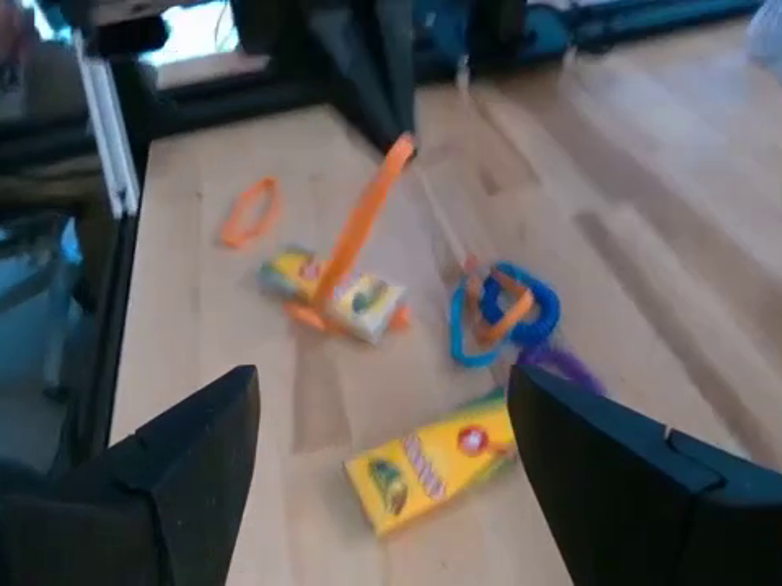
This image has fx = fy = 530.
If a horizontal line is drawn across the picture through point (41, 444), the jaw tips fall above it.
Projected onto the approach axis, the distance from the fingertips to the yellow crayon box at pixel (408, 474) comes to 0.108 metres.
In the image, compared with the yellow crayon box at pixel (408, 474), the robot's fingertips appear higher.
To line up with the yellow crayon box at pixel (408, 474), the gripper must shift right.
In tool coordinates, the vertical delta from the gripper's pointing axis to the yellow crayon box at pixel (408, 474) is 0.113 metres down.
